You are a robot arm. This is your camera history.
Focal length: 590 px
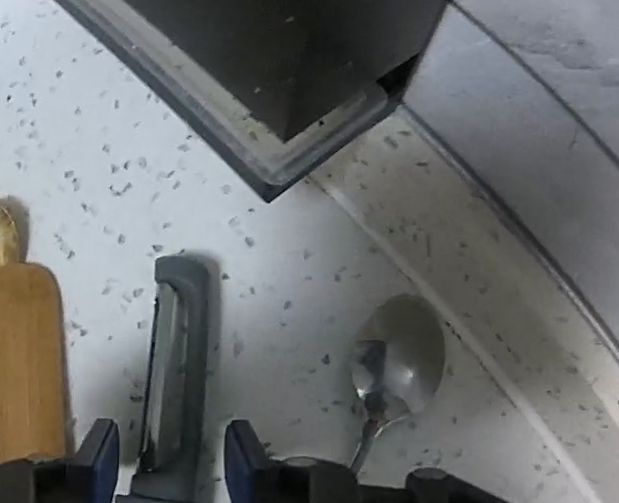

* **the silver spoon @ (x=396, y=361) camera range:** 0.199m
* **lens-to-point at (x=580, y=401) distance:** 0.177m
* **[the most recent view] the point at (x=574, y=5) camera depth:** 0.118m
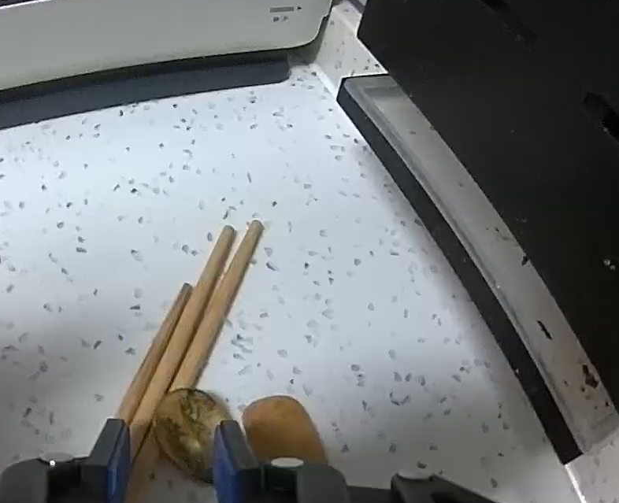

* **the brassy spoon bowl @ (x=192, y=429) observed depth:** 0.176m
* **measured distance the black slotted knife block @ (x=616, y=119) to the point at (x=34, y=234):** 0.209m
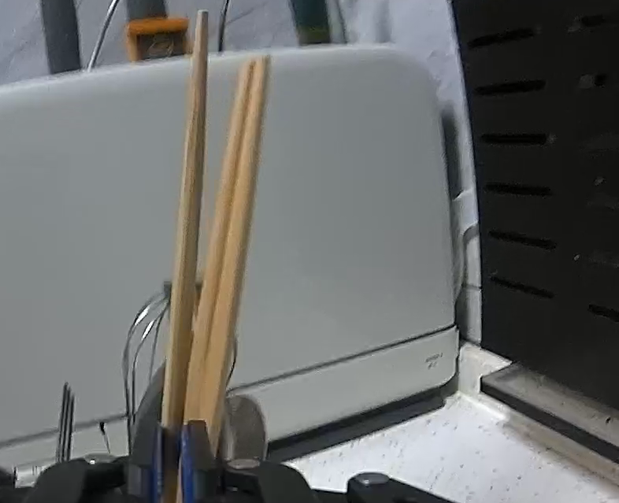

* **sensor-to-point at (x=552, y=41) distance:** 0.285m
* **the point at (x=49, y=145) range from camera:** 0.315m
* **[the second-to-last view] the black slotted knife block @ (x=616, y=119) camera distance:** 0.133m
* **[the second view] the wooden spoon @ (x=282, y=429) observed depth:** 0.194m
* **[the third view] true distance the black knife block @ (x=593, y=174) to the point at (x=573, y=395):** 0.160m
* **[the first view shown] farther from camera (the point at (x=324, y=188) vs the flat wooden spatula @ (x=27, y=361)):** the point at (x=324, y=188)
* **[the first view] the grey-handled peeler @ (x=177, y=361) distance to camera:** 0.180m
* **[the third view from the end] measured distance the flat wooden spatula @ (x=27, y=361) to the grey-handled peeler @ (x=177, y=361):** 0.047m
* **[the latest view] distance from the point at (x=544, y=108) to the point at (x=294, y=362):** 0.238m
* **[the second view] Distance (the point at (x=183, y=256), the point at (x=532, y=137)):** 0.139m
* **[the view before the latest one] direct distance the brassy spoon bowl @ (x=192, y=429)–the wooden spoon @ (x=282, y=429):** 0.033m
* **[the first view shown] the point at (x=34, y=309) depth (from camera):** 0.165m
